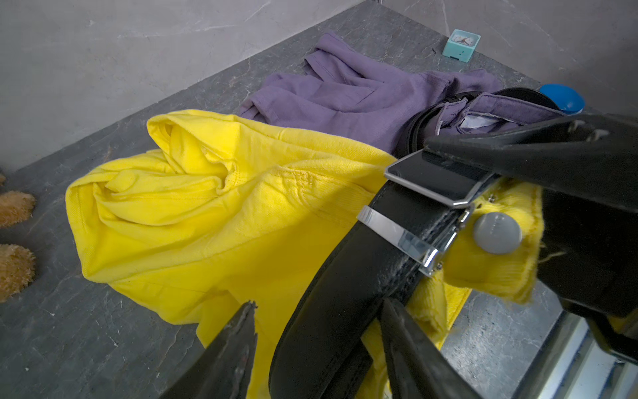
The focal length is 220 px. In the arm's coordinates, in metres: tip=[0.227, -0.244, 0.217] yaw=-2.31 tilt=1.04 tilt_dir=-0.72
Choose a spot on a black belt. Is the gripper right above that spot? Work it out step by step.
Black belt: pixel (345, 276)
Going straight down, the gripper lands at: (319, 317)
Gap right in the picture ≈ 0.011 m
Gap up in the picture ≈ 0.014 m
Picture right, in the arm's axes = (cos(yaw), sin(yaw)) = (cos(-2.31), sin(-2.31)) = (-0.674, -0.739)
Picture up, in the arm's axes = (-sin(yaw), cos(yaw)) = (0.739, -0.674)
Move = gap right · picture right + gap up · picture up = 0.011 · (-0.674, -0.739) + 0.014 · (0.739, -0.674) = (0.003, -0.018) m
Goal = tip + move = (0.227, -0.244) + (0.003, -0.018) = (0.230, -0.262) m
Distance to move = √(0.003² + (-0.018)²) = 0.018 m
Lined up (within 0.02 m)? 0.018 < 0.02, so yes
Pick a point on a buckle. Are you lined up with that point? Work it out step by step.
Buckle: pixel (434, 180)
Going straight down, the gripper lands at: (319, 317)
Gap right in the picture ≈ 0.053 m
Gap up in the picture ≈ 0.049 m
Picture right, in the arm's axes = (cos(yaw), sin(yaw)) = (cos(-2.31), sin(-2.31)) = (-0.674, -0.739)
Picture up, in the arm's axes = (-sin(yaw), cos(yaw)) = (0.739, -0.674)
Move = gap right · picture right + gap up · picture up = 0.053 · (-0.674, -0.739) + 0.049 · (0.739, -0.674) = (0.000, -0.072) m
Goal = tip + move = (0.227, -0.244) + (0.000, -0.072) = (0.227, -0.316) m
Distance to move = √(0.000² + (-0.072)²) = 0.072 m
Lined up (within 0.02 m)? 0.072 ≥ 0.02, so no
